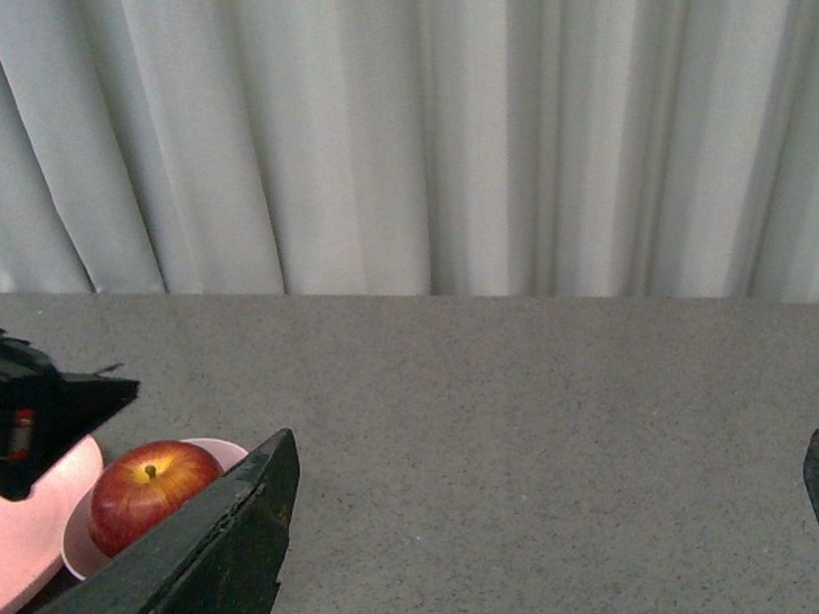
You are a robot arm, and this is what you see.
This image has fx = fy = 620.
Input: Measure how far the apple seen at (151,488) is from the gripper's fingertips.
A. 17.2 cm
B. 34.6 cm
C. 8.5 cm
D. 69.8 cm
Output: B
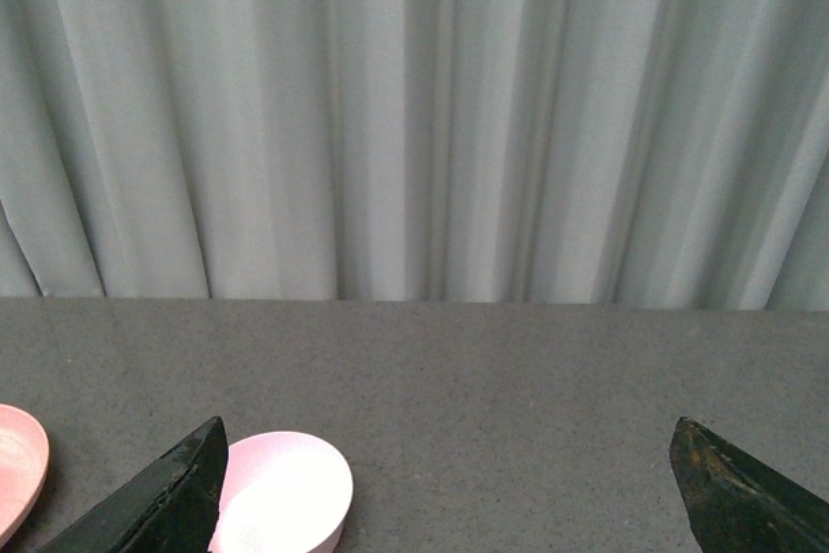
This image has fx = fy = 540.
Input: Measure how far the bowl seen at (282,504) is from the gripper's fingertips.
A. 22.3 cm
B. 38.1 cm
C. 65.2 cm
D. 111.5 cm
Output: B
